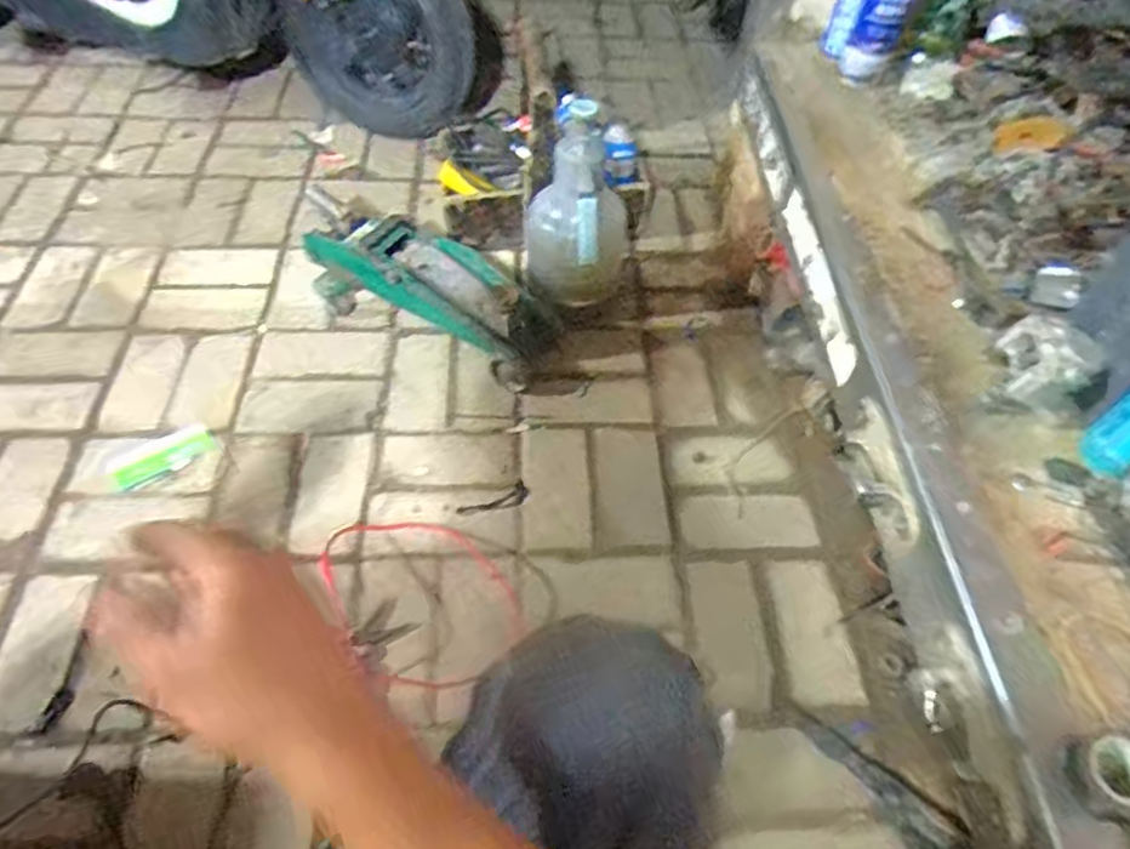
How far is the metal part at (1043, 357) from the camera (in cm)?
67.8
